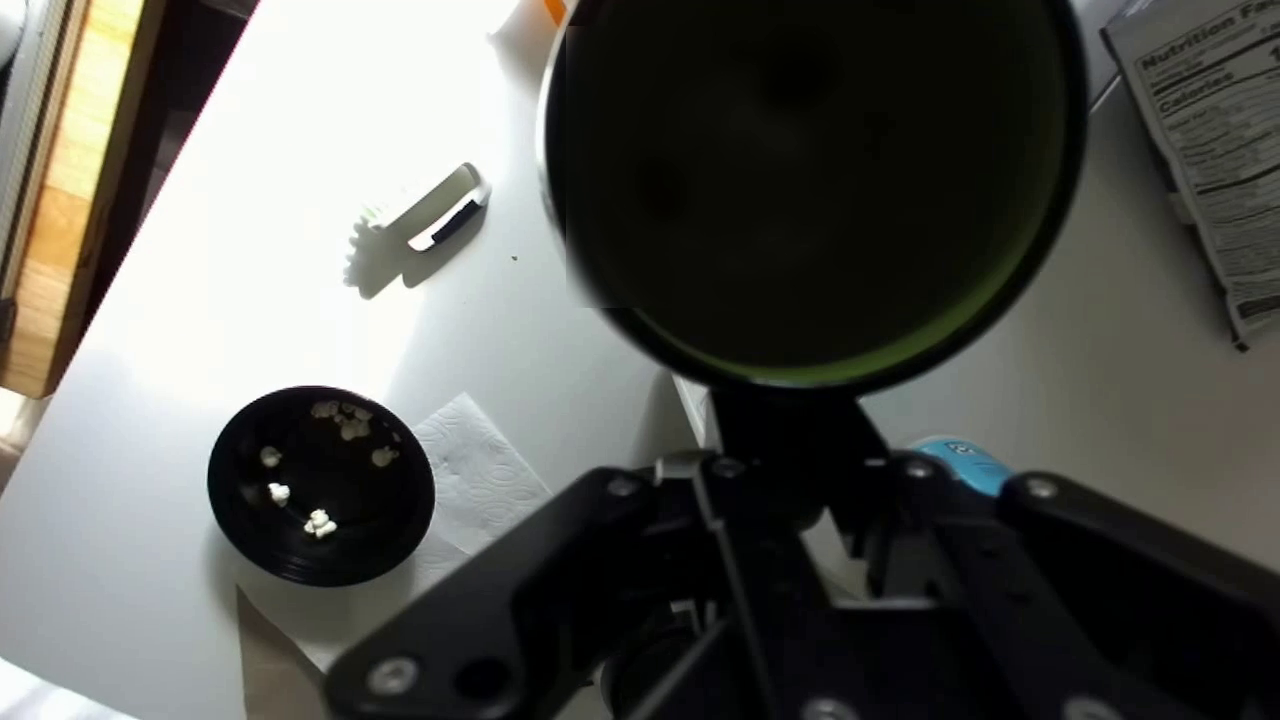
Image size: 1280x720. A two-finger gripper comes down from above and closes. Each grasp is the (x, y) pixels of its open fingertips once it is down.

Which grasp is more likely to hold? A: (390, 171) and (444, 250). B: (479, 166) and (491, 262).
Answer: A

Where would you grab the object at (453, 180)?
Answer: [[386, 162], [457, 250]]

